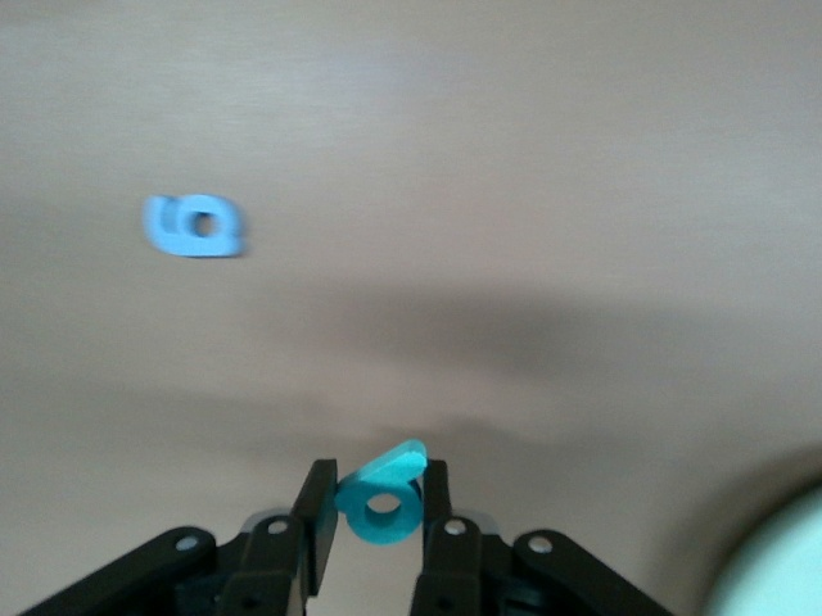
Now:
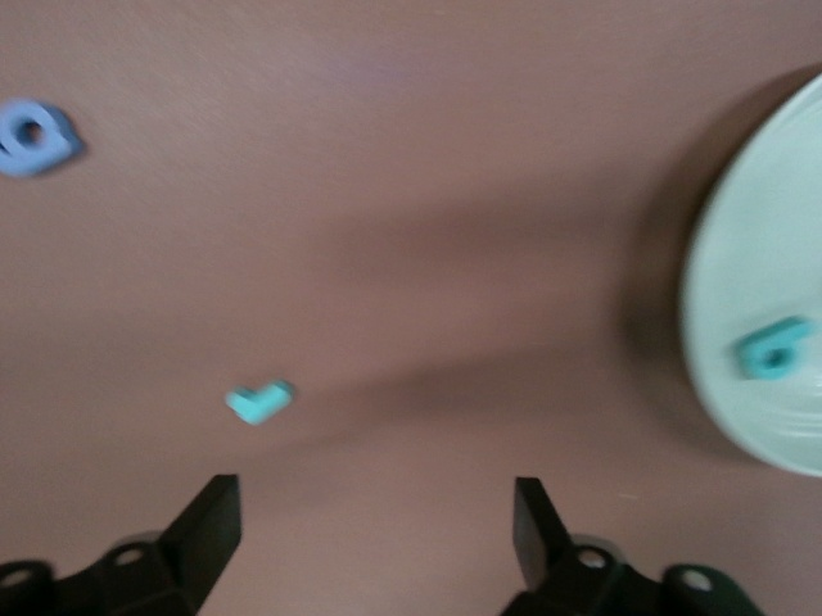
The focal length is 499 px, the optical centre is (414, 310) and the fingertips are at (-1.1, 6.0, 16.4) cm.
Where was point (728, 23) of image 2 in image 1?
out of view
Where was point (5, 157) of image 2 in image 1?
[170, 236]
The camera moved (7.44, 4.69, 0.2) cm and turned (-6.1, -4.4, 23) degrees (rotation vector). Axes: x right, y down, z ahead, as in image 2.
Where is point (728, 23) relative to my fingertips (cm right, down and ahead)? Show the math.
Same point in image 1: out of view, so can't triangulate
Depth ≈ 20.0 cm
Right of the camera ≈ 12.8 cm
Down from the camera ≈ -11.6 cm
Offset = (right, down, depth) - fingertips = (12.8, -11.6, 20.0) - (-1.1, 6.0, 16.4) = (13.9, -17.6, 3.6) cm
Would closing now pinch that exact spot? no
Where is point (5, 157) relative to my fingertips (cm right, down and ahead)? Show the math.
Same point in image 1: (170, 236)
Lens distortion: small
With the camera's turn undone = (170, 236) rotated by (6.1, 4.4, -23) degrees = (193, 278)
Parallax in x = 193 - 5 = 188 px
Pixels from centre = 193 - 414 = -221 px
Depth = (focal length × move right - pixels from centre × move ahead) / parallax = (499 × 7.44 - (-221) × 0.2) / 188 = (3712.56 - (-44.2)) / 188 = 3756.76 / 188 = 20.0 cm
Right of the camera ≈ -16.6 cm
Down from the camera ≈ -6.2 cm
Offset = (right, down, depth) - fingertips = (-16.6, -6.2, 20.0) - (-1.1, 6.0, 16.4) = (-15.5, -12.2, 3.6) cm
Would closing now pinch that exact spot? no
